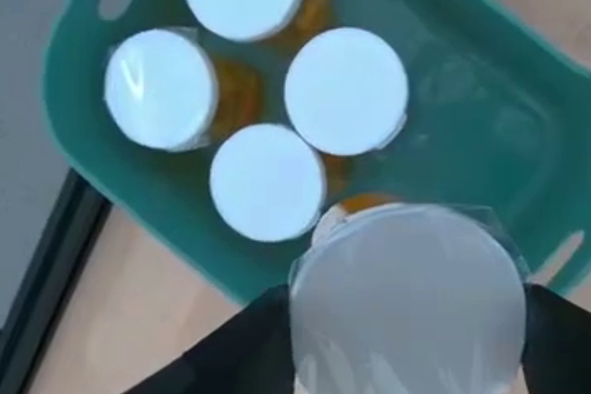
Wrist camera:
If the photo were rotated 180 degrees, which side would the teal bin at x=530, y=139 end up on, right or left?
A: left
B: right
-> A
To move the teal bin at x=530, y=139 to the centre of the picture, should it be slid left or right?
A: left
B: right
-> A
